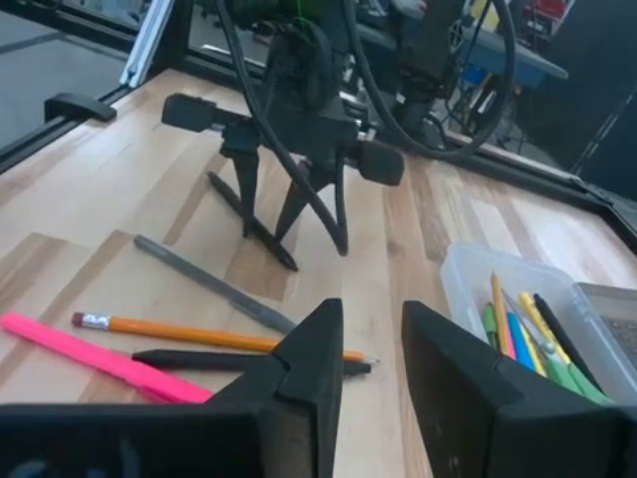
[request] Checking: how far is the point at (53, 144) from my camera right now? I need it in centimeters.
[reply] Approximately 38.4 cm.
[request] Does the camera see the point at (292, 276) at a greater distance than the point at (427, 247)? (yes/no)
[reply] No.
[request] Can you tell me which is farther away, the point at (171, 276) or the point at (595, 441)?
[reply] Looks like the point at (171, 276).
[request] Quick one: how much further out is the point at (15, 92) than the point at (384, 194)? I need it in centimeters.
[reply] That's about 153.9 cm.
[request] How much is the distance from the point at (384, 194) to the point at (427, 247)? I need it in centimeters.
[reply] Around 9.9 cm.
